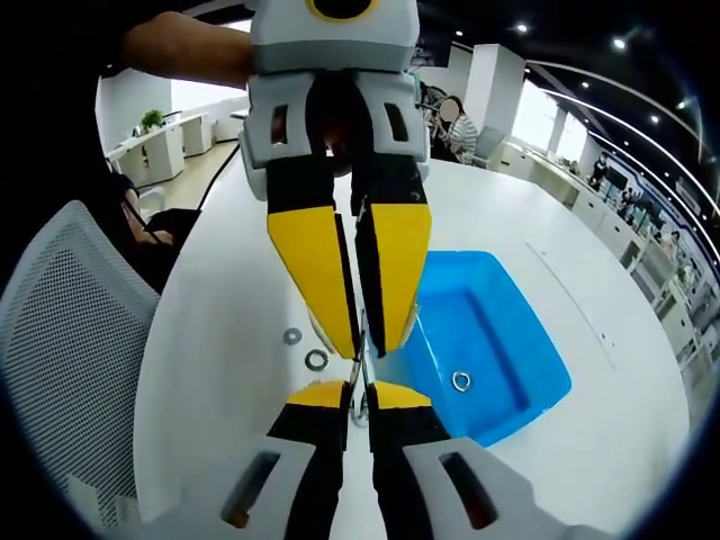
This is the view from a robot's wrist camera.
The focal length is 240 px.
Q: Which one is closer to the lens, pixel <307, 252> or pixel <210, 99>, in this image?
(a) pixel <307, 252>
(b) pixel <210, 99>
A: a
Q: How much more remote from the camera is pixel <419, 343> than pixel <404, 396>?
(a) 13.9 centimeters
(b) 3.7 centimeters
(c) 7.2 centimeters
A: c
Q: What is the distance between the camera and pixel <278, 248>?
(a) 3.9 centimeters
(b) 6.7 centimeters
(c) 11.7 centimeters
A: b
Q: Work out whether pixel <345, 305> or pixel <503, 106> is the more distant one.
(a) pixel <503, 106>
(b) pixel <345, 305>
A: a
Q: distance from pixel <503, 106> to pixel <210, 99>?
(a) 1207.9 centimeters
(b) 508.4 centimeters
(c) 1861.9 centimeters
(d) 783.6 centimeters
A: b
